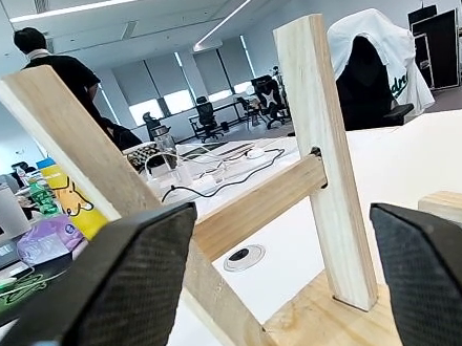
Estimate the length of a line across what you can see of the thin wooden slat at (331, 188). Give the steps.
Physical size ≈ 20.9 cm
Edges: (297, 20), (355, 306)
Size in the image = √((355 − 297)² + (306 − 20)²) = 292 px
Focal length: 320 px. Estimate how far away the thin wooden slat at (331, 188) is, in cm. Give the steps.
Distance = focal length × physical size ÷ size in the image = 320 × 20.9 ÷ 292 = 22.9 cm
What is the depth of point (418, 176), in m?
0.487
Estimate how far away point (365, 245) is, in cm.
23.6
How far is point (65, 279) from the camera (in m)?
0.059
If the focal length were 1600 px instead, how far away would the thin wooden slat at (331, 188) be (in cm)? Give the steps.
Distance = focal length × physical size ÷ size in the image = 1600 × 20.9 ÷ 292 = 114.5 cm
